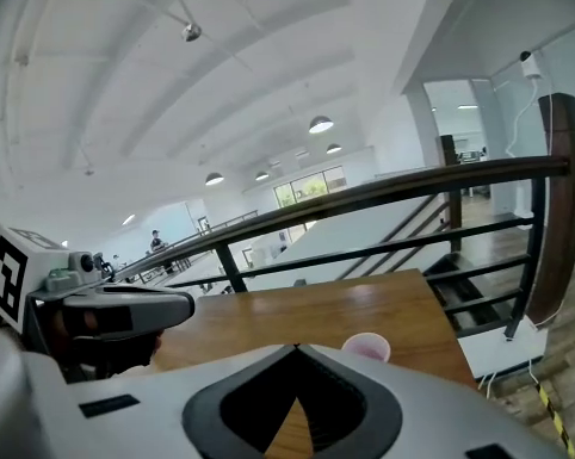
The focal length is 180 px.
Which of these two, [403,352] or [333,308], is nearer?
[403,352]

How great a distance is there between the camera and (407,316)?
0.345 m

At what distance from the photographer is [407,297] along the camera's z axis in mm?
407

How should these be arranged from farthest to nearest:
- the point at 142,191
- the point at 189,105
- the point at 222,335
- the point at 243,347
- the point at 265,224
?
the point at 142,191 > the point at 189,105 > the point at 265,224 > the point at 222,335 > the point at 243,347

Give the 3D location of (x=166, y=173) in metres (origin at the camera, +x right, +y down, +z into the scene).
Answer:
(-3.569, -1.753, 4.853)

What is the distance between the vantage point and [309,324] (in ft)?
1.469

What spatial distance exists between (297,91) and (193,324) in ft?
16.205

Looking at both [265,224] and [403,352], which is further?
[265,224]

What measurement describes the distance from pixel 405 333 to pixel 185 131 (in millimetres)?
5471

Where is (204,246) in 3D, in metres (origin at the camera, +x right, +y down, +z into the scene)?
(-0.417, 0.076, 0.870)

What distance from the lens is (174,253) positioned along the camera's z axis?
976 mm

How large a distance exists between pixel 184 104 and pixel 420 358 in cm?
482.1

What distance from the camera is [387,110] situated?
298.3 centimetres

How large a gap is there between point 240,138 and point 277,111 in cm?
143.0

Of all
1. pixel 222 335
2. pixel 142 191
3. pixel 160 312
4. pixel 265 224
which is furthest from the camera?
pixel 142 191

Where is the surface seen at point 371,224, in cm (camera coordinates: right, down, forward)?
(95.7, -7.3, 195.9)

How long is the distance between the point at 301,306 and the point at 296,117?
18.365 ft

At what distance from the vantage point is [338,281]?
2.017ft

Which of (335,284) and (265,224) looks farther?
(265,224)

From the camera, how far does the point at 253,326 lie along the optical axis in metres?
0.523

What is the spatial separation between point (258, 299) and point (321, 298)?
0.273 metres

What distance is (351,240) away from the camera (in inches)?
81.37

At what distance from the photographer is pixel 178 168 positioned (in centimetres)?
509.0
